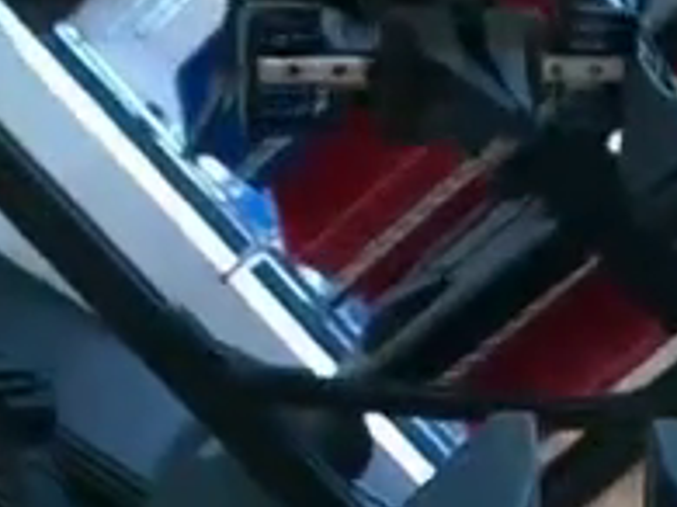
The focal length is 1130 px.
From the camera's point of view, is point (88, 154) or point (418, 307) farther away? point (88, 154)
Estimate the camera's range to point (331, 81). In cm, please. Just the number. 49.2
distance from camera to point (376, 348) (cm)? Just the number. 119.9
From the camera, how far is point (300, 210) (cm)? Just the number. 296.7
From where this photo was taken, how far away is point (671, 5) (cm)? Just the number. 98.8
